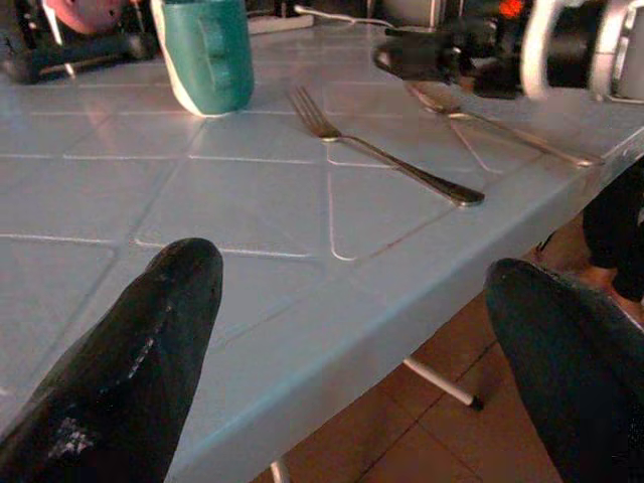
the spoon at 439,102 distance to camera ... 36.8cm
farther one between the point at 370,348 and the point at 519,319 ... the point at 370,348
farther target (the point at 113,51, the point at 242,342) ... the point at 113,51
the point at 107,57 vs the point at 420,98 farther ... the point at 107,57
